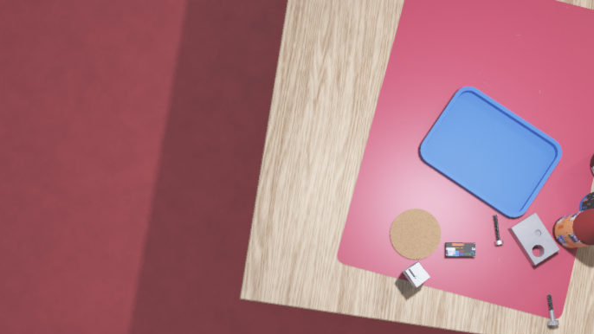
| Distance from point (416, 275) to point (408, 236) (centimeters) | 9.2 |
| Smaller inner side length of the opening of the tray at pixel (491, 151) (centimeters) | 14.3 |
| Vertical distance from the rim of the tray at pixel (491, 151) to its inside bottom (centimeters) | 1.5 |
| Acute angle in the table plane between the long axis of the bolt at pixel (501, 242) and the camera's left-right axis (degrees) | 84 |
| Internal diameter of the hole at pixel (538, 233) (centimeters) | 1.1 |
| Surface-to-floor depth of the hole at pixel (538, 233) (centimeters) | 0.6 |
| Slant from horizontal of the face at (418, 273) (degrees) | 0 |
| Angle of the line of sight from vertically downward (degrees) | 10 |
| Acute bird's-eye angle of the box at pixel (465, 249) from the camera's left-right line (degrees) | 1 |
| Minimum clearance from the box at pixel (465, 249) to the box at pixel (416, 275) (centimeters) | 4.8 |
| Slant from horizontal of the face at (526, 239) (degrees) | 0 |
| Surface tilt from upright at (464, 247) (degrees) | 89 |
